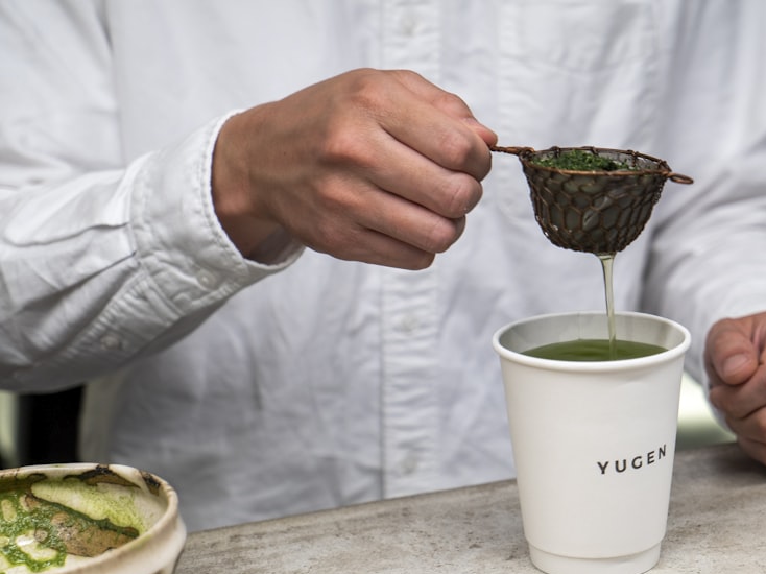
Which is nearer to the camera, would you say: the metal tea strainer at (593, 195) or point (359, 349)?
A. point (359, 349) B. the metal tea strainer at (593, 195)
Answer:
B. the metal tea strainer at (593, 195)
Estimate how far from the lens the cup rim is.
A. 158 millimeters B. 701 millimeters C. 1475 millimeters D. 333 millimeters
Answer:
B. 701 millimeters
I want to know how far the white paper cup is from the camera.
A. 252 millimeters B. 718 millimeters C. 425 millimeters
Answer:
B. 718 millimeters
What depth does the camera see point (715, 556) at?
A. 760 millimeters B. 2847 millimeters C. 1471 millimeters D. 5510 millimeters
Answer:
A. 760 millimeters
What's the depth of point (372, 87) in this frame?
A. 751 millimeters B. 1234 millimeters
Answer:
A. 751 millimeters
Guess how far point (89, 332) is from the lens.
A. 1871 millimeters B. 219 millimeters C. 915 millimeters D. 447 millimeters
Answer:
C. 915 millimeters
